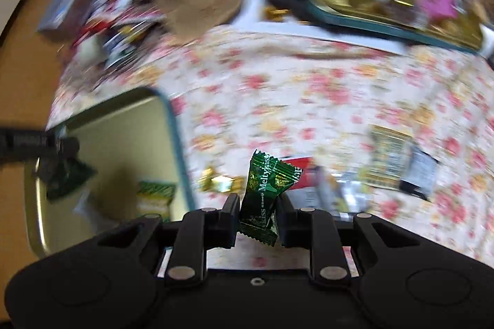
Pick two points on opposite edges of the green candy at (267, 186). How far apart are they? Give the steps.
Real size ≈ 4.7 cm
Endpoints: (248, 236), (279, 159)
Apparent size = √((279 - 248)² + (236 - 159)²) = 83 px
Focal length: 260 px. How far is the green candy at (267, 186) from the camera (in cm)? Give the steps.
Depth = focal length · real size / apparent size = 260 · 4.7 / 83 = 14.7 cm
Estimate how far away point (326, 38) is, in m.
0.317
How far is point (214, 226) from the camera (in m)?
0.093
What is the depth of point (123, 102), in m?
0.336
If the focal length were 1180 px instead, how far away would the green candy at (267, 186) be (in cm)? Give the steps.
Depth = focal length · real size / apparent size = 1180 · 4.7 / 83 = 66.8 cm
